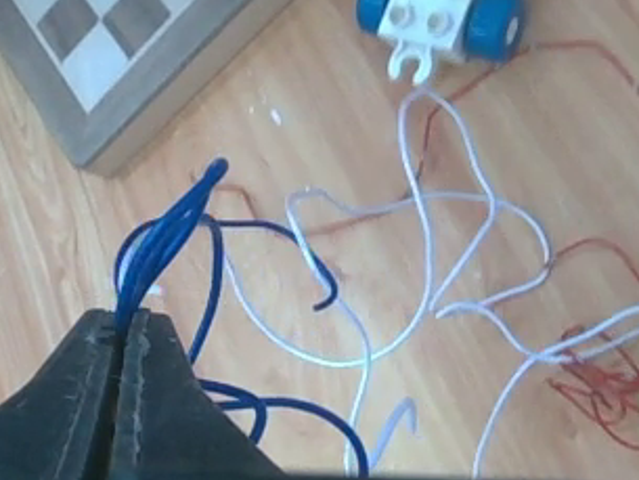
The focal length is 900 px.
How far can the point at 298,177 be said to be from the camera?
1.324 feet

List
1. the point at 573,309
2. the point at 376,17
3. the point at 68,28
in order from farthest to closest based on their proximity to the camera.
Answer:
1. the point at 68,28
2. the point at 376,17
3. the point at 573,309

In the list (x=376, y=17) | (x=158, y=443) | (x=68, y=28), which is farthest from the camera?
(x=68, y=28)

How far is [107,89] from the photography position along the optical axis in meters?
0.422

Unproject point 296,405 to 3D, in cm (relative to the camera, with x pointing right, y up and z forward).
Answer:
(-1.1, -7.0, 38.4)

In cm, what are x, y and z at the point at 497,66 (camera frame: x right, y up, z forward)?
(6.8, 6.9, 37.6)

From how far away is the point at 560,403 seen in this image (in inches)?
13.73

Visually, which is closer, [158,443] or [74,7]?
[158,443]

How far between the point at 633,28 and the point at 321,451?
0.667 feet

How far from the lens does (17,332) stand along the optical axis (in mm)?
452

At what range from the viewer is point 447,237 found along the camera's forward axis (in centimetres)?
37.4

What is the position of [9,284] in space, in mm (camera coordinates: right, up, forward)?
(-165, -24, 460)

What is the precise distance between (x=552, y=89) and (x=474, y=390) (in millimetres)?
120

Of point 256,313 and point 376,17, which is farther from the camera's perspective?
point 256,313

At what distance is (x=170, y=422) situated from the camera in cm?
9.4

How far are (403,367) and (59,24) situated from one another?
23.9cm

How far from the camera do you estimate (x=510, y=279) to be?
1.188 feet

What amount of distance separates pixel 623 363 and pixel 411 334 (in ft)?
0.251

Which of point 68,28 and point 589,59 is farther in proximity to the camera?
point 68,28

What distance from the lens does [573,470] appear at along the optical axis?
344 mm

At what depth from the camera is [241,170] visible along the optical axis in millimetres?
415

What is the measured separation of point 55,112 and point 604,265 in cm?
25.7

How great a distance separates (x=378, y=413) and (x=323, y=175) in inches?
4.08
